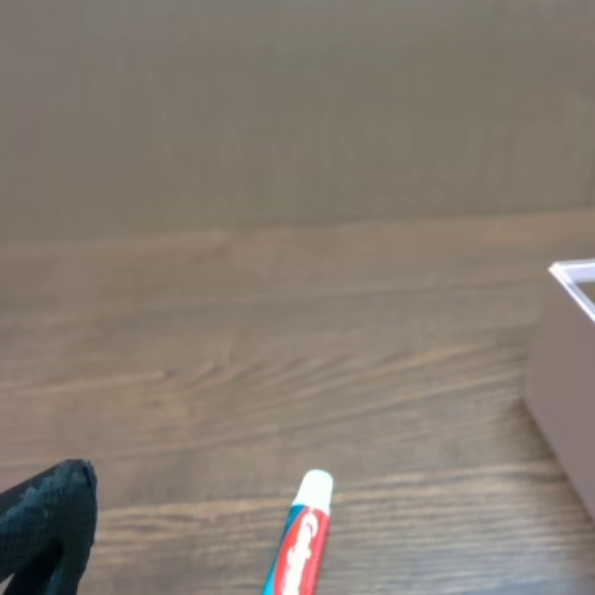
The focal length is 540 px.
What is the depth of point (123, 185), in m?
0.56
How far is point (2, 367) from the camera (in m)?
0.40
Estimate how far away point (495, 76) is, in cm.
55.6
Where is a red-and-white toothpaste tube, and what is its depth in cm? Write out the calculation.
Position in the image: (298, 561)
Edge pixels: (285, 529), (324, 543)
Size in the image = sqrt((324 - 285)^2 + (543 - 529)^2) = 41 px
True size ≈ 2.0 cm
Distance from the camera = focal length * true size / size in the image = 540 * 2.0 / 41 = 26.3 cm
